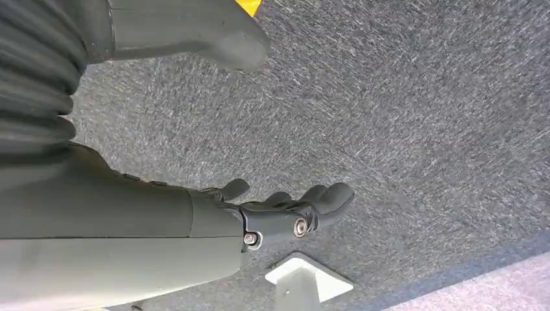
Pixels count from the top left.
Distance of the point at <416, 218> from the lens? Use cm. Tell me briefly.
Around 85.1 centimetres.
I need to know: is the point at <218, 143> over 210 centimetres from the camera?
no
Are the camera and the point at <126, 158> separated by more than 50 centimetres?
yes
Distance of the point at <497, 270> from the lens? Use cm. Tell me briefly.
Estimated at 90.1 centimetres.
how far apart the point at <416, 218> and the point at <126, 158>
Use cm. Tell me briefly.
97.6 centimetres or so.
Pick the farther one: the point at <521, 160> or the point at <96, 119>. Tell me briefly.
The point at <96, 119>, I'd say.
